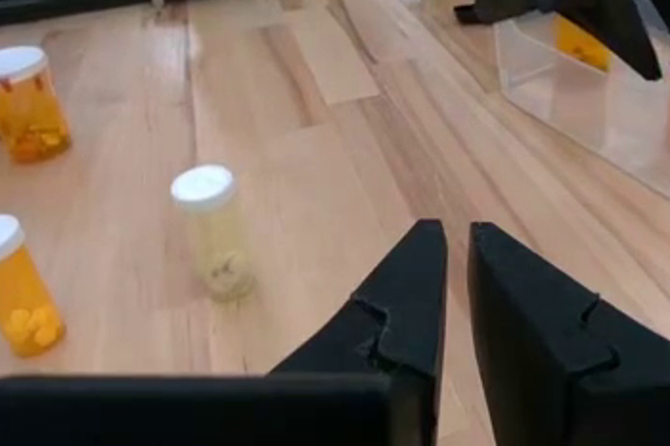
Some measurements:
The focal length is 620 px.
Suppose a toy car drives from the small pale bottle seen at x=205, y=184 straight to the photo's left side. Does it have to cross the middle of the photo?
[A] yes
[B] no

[B] no

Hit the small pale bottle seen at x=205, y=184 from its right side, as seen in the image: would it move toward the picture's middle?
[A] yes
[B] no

[B] no

